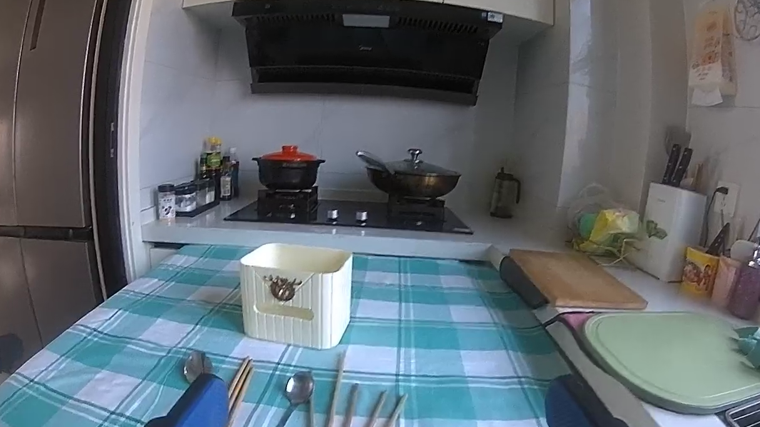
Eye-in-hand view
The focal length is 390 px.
If you pull the wooden board at (567,279) toward the centre of the photo, on which side of it are you, left or right?
left

Drag the wooden board at (567,279) horizontally toward the nearest side edge of the frame. Which of its sides is at the back, right or left?
left

